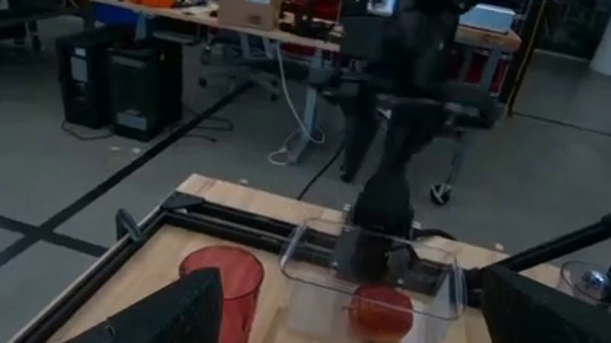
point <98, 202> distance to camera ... 2.4 m.
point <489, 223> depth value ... 2.7 m.
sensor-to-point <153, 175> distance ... 2.8 m.
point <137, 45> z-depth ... 3.1 m.
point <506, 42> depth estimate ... 2.4 m.
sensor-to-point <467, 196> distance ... 2.9 m.
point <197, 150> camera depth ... 3.1 m.
